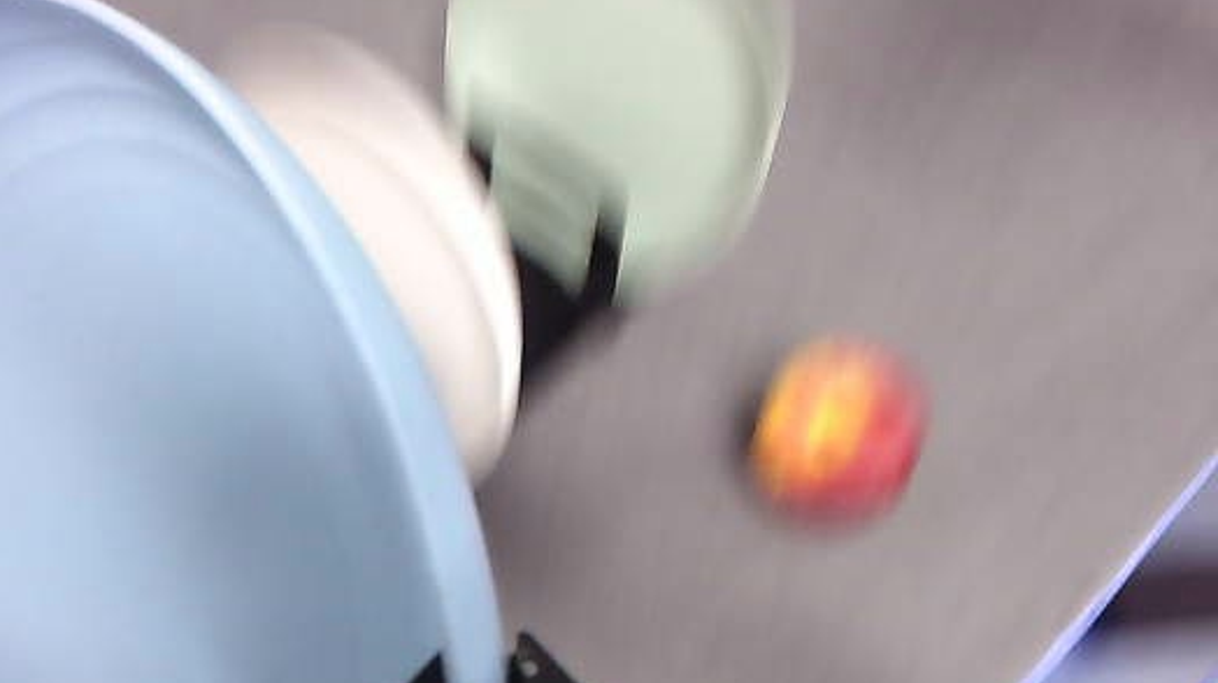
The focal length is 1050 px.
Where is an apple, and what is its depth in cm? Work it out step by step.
Pixel: (842, 426)
Endpoints: (759, 412), (919, 452)
Apparent size = √((919 - 759)² + (452 - 412)²) = 165 px
Actual size ≈ 7.1 cm
Distance from the camera = focal length · actual size / apparent size = 1050 · 7.1 / 165 = 45.2 cm
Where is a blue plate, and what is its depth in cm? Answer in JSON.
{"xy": [80, 479], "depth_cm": 18.9}
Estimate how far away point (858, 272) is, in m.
0.558
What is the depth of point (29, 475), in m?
0.197
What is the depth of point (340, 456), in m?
0.142
